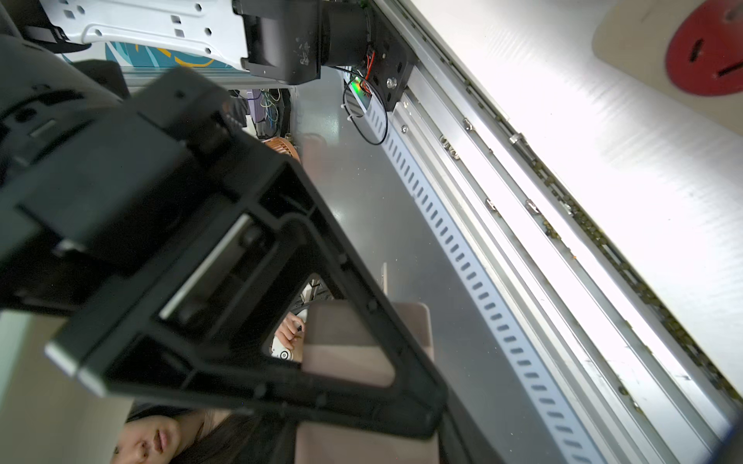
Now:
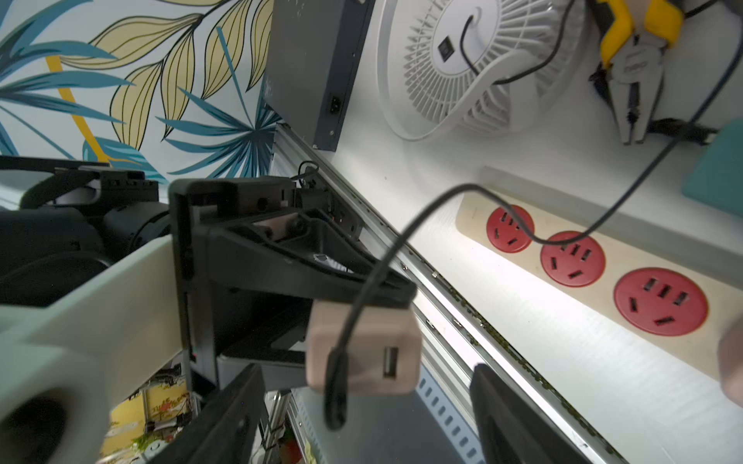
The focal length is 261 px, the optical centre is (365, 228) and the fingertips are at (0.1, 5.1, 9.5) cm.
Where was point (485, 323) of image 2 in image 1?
[576, 213]
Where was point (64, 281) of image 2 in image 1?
out of view
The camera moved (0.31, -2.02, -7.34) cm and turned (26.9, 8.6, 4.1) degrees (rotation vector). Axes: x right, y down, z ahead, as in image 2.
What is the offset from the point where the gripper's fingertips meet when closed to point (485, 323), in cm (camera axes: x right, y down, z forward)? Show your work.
Match in image 1: (576, 213)
Lens distortion: small
With the camera's turn undone = (576, 213) rotated by (-26.9, -8.6, -4.1) degrees = (532, 323)
Disparity in x = 532 − 485 = 47 px
Pixels from centre = 532 − 365 = 167 px
Depth = (focal length × move right − pixels from centre × move ahead) ÷ disparity = (261 × 0.31 − 167 × (-7.34)) ÷ 47 = (80.91 − (-1225.78)) ÷ 47 = 1306.69 ÷ 47 = 27.8 cm
Right of the camera ≈ 12.9 cm
Down from the camera ≈ 9.5 cm
Offset = (right, down, depth) − fingertips = (12.9, 9.5, 27.8) − (0.1, 5.1, 9.5) = (12.8, 4.4, 18.3) cm
Between the fingers? no
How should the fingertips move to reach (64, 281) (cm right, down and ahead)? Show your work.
Match in image 1: out of view, so can't triangulate
Depth ≈ 12.2 cm
Right of the camera ≈ -14.1 cm
Down from the camera ≈ 2.3 cm
Offset = (right, down, depth) − fingertips = (-14.1, 2.3, 12.2) − (0.1, 5.1, 9.5) = (-14.2, -2.8, 2.7) cm
Between the fingers? no
